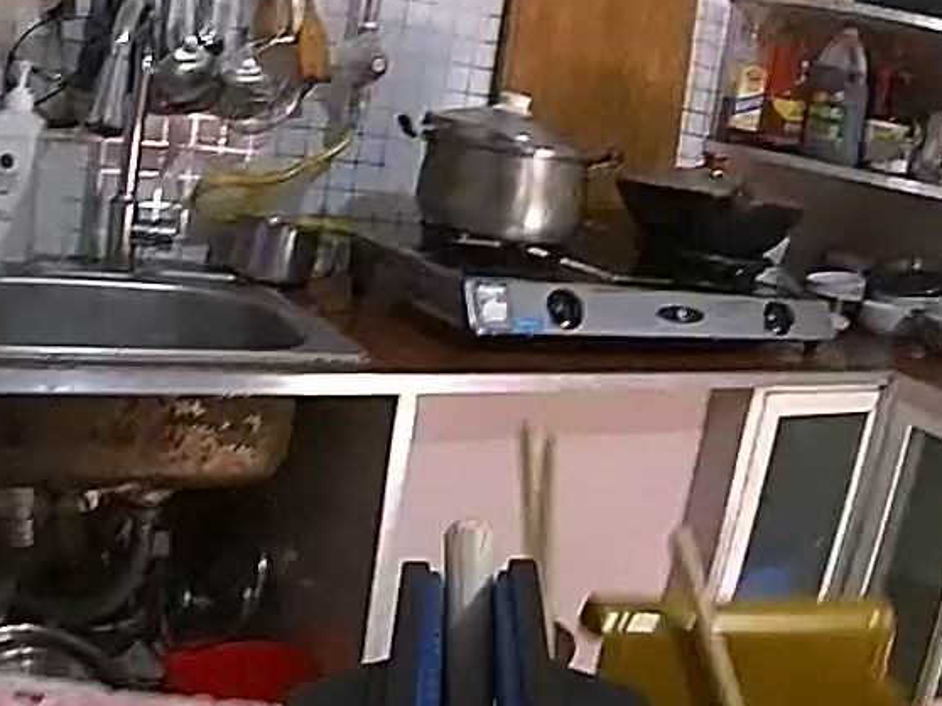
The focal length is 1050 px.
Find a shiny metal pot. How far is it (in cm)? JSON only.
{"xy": [502, 169], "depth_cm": 139.5}
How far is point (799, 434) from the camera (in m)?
1.577
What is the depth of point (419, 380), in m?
1.161
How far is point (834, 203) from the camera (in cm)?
222.3
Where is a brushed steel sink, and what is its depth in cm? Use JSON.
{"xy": [113, 316], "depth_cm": 123.0}
